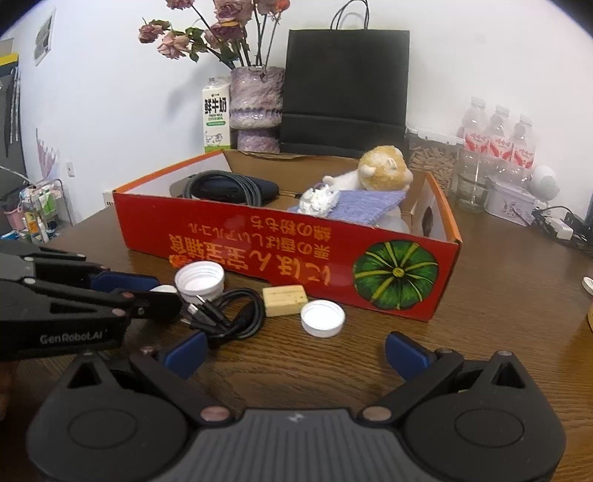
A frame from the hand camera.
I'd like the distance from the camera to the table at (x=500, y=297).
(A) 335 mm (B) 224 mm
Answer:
(B)
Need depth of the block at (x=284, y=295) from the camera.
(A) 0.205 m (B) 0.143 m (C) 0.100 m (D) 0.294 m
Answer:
(A)
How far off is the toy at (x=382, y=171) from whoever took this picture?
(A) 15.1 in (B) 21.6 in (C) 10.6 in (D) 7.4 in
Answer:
(C)
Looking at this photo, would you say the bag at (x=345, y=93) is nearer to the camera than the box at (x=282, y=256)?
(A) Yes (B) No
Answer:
(B)
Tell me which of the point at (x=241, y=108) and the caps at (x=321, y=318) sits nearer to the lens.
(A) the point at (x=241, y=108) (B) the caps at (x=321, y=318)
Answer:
(B)
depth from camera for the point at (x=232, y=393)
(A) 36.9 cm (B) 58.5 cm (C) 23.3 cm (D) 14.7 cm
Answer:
(D)
